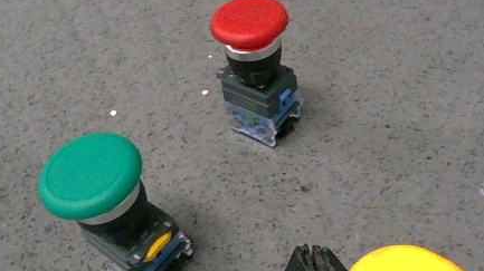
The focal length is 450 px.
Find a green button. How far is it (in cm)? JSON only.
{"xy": [92, 174], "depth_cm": 16.9}
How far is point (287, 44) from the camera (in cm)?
33.3
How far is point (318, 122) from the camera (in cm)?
27.6
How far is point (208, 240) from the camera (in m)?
0.23
